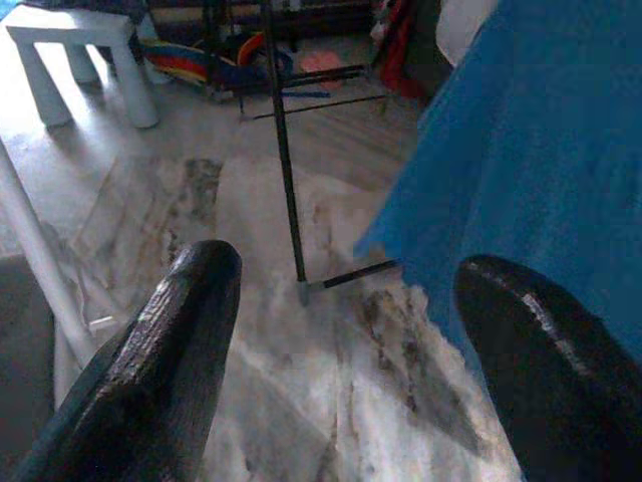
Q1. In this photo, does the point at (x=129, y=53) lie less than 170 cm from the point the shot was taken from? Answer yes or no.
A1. yes

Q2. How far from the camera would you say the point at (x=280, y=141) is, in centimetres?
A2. ~69.3 cm

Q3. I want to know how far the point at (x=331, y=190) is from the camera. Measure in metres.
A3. ~1.085 m

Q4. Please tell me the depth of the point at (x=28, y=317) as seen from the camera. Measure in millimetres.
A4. ~408 mm

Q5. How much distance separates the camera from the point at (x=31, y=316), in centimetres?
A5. ~40.9 cm

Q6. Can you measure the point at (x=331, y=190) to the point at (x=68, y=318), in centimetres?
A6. ~77.3 cm

